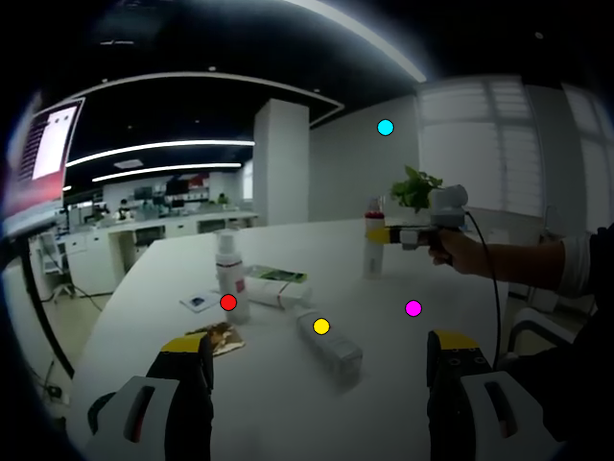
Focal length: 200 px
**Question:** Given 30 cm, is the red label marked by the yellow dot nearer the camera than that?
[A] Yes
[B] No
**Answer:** [A]

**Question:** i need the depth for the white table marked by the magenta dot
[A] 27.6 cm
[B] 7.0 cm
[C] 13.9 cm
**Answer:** [A]

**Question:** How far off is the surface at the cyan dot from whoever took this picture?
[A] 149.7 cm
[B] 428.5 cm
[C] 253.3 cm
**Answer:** [C]

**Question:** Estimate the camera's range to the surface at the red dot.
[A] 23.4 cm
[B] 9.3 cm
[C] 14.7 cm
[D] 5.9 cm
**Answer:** [A]

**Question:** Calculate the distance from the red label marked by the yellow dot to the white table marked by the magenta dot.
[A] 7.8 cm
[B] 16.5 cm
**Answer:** [B]

